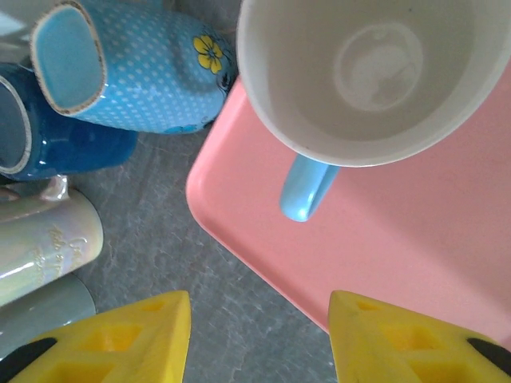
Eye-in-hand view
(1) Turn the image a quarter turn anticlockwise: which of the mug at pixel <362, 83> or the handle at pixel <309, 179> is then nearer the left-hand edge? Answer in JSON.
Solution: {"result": "the mug"}
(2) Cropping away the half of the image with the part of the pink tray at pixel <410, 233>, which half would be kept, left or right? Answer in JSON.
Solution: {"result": "left"}
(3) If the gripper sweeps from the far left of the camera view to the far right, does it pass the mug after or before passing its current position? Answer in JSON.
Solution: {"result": "after"}
